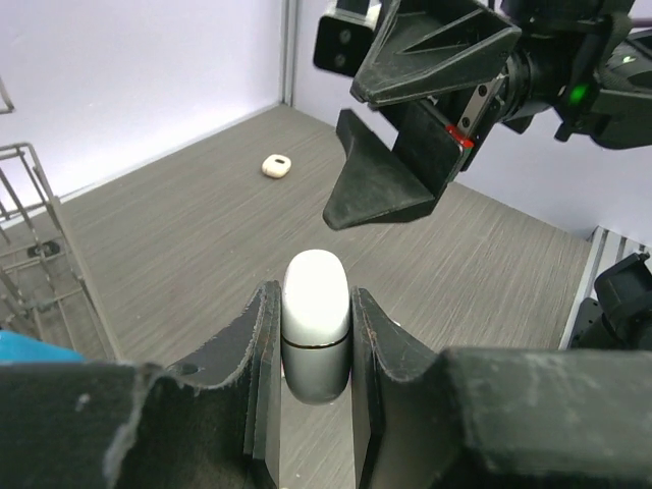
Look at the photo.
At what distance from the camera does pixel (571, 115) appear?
I'd estimate 10.6 inches.
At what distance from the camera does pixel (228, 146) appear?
I'd estimate 30.8 inches.
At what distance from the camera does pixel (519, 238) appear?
I'd estimate 26.5 inches.
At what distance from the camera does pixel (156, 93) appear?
I'd estimate 27.4 inches.
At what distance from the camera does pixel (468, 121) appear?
I'd estimate 9.0 inches.
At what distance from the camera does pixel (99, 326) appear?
I'd estimate 18.2 inches.
